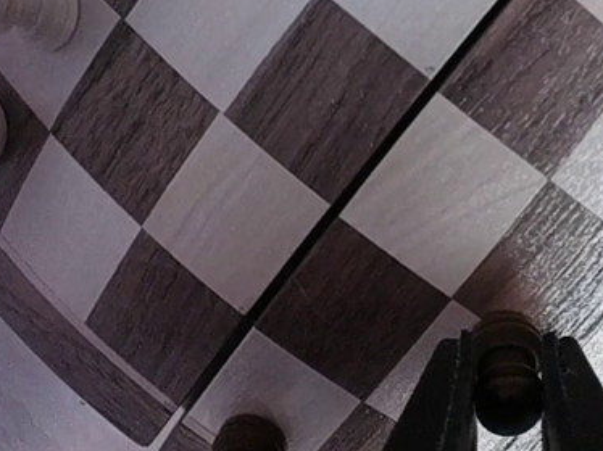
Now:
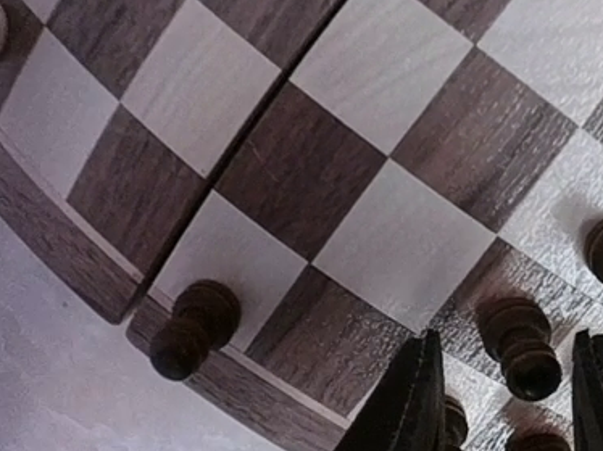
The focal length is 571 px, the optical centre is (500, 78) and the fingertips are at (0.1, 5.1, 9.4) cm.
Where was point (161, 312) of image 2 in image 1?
[198, 441]
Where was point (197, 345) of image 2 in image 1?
out of view
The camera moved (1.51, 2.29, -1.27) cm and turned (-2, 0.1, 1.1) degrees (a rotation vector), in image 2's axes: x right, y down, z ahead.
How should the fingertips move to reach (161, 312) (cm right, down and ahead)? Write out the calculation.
Same point in image 1: (198, 441)
Lens distortion: too large to triangulate
Depth by eye ~ 11.3 cm
Right of the camera ~ -8.2 cm
Down from the camera ~ 5.7 cm
Offset = (right, down, depth) - fingertips = (-8.2, 5.7, 11.3) - (0.1, 5.1, 9.4) = (-8.3, 0.6, 1.9) cm
Between the fingers? no
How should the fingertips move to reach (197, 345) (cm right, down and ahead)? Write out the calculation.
Same point in image 1: out of view, so can't triangulate
Depth by eye ~ 9.3 cm
Right of the camera ~ -6.0 cm
Down from the camera ~ 5.3 cm
Offset = (right, down, depth) - fingertips = (-6.0, 5.3, 9.3) - (0.1, 5.1, 9.4) = (-6.1, 0.2, -0.1) cm
Between the fingers? no
